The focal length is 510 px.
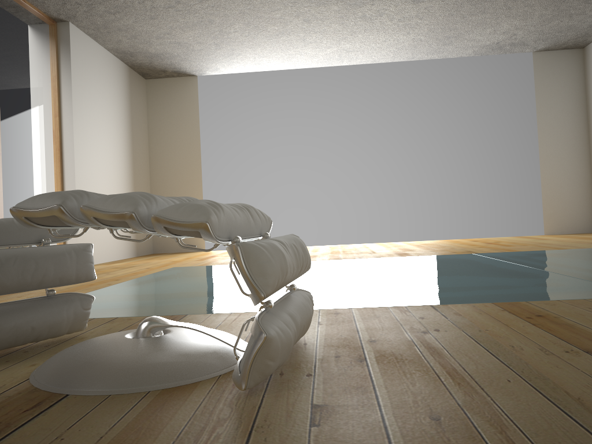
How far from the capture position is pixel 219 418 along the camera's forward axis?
2.93ft

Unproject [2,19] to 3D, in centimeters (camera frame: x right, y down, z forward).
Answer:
(-245, -156, 428)

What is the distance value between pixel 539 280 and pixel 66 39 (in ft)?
15.8

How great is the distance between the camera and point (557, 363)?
1110 millimetres

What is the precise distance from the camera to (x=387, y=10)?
5.22m

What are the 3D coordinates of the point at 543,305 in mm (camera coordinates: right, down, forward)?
(867, 347, 1797)

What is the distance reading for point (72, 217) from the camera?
110cm

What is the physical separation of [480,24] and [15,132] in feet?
16.0

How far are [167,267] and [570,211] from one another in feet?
17.3

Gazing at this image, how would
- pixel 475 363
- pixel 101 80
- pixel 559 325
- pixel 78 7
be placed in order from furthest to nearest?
pixel 101 80
pixel 78 7
pixel 559 325
pixel 475 363

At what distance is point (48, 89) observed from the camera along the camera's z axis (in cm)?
494

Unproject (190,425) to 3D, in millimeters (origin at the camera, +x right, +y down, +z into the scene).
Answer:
(-179, 371, 870)

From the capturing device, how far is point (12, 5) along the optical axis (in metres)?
4.43

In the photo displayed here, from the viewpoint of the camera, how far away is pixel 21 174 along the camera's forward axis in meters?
4.42

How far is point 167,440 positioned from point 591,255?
3541mm

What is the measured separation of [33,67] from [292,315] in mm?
4501

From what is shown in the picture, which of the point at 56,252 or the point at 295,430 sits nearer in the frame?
the point at 295,430

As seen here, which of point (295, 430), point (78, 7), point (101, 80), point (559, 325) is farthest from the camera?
point (101, 80)

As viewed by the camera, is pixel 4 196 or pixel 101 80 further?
pixel 101 80

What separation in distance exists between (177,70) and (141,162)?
1.32 metres

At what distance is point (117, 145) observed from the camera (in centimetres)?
611

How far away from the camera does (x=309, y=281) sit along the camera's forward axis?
2857 millimetres

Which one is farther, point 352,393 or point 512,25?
point 512,25
